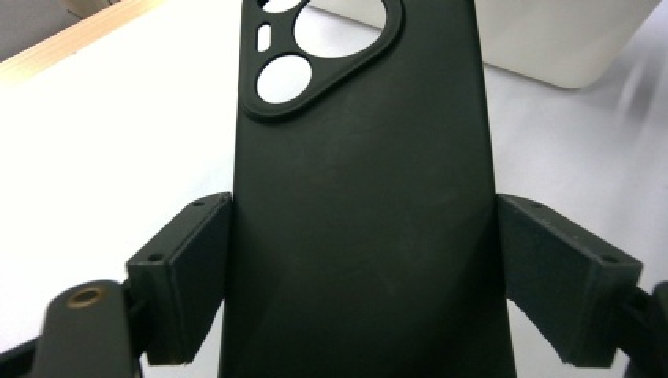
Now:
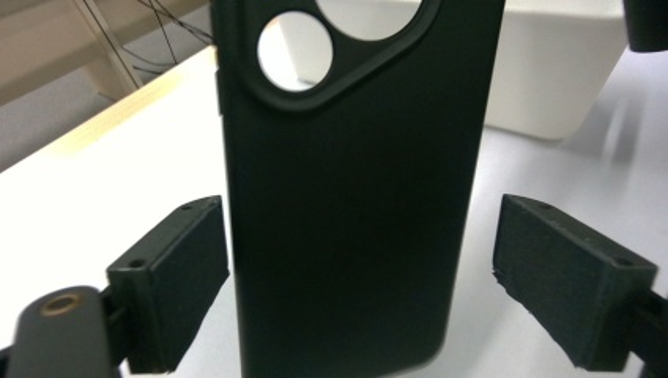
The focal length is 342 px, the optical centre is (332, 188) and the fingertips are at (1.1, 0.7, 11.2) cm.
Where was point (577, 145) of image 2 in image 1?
[593, 96]
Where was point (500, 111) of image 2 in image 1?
[512, 56]
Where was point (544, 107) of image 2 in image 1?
[560, 58]
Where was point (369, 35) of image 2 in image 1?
out of view
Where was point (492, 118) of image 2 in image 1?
[503, 63]
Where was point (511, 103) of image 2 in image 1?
[524, 50]
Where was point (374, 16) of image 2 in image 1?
out of view
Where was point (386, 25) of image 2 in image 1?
out of view
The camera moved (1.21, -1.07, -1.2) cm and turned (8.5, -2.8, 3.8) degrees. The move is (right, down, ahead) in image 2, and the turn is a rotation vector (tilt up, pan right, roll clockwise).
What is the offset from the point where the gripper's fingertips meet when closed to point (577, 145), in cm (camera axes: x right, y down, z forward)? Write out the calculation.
In image 1: (593, 96)
Lens distortion: small
With the camera's turn undone = (593, 96) rotated by (-8.5, 2.8, -3.8) degrees = (606, 129)
Shift in x = 606 − 577 = 29 px
Pixels from centre = 606 − 332 = 274 px
Depth = (focal length × move right − pixels from centre × move ahead) ÷ shift = (342 × 1.21 − 274 × (-1.2)) ÷ 29 = (413.82 − (-328.8)) ÷ 29 = 742.62 ÷ 29 = 25.6 cm
Right of the camera ≈ 18.6 cm
Down from the camera ≈ -3.2 cm
Offset = (right, down, depth) − fingertips = (18.6, -3.2, 25.6) − (1.1, 0.7, 11.2) = (17.5, -3.9, 14.4) cm
Is that point where the fingertips would close? no
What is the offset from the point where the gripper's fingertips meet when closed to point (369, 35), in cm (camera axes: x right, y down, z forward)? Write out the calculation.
In image 1: out of view, so can't triangulate
Depth ≈ 27.6 cm
Right of the camera = (x − centre x) × depth ÷ focal length = (369 − 332) × 27.6 ÷ 342 = 3.0 cm
Down from the camera = (y − centre y) × depth ÷ focal length = (35 − 188) × 27.6 ÷ 342 = -12.3 cm
Offset = (right, down, depth) − fingertips = (3.0, -12.3, 27.6) − (1.1, 0.7, 11.2) = (1.9, -13.0, 16.4) cm
Is that point where the fingertips would close? no
